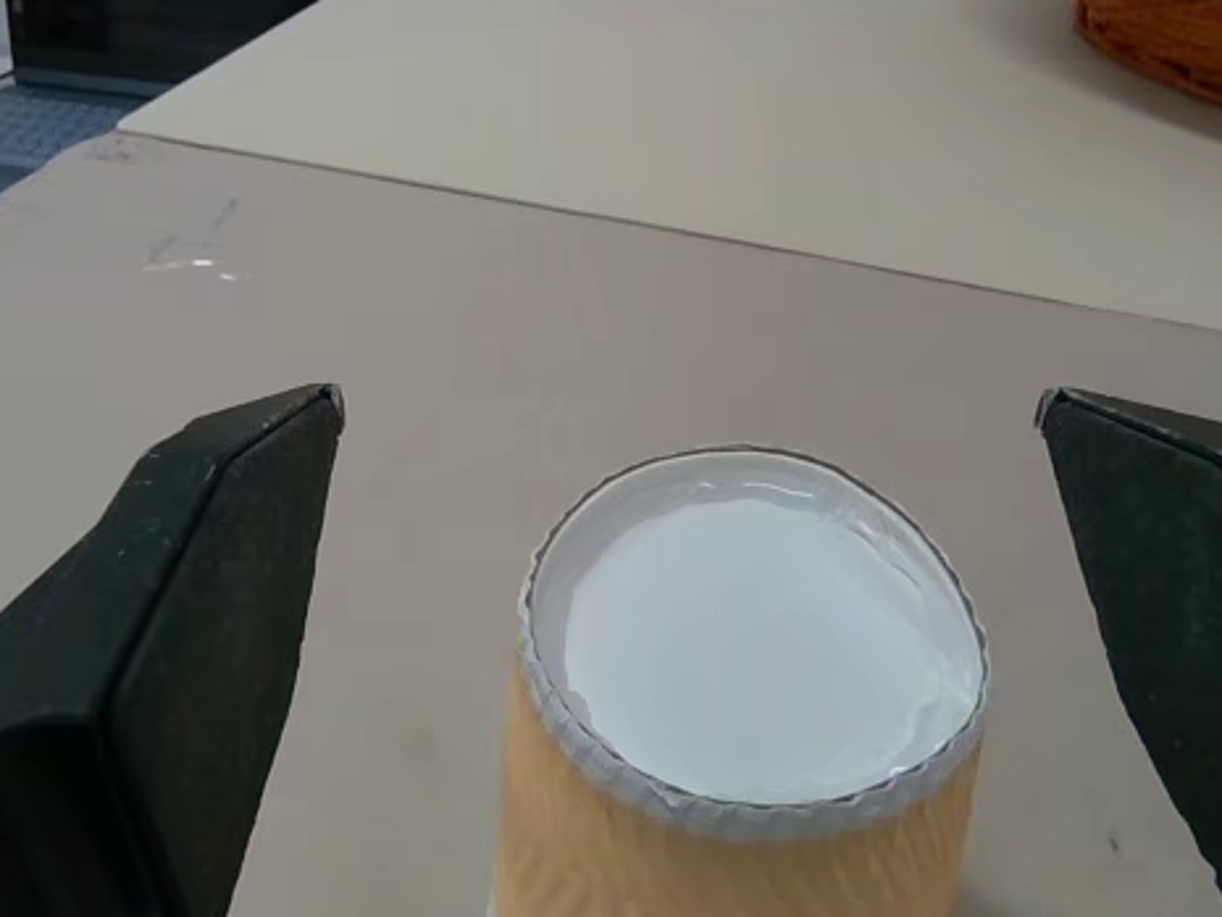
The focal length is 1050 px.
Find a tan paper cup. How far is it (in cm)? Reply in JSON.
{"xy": [750, 684], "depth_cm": 11.3}
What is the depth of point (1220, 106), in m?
0.418
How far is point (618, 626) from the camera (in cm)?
12.0
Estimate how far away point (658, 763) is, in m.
0.107
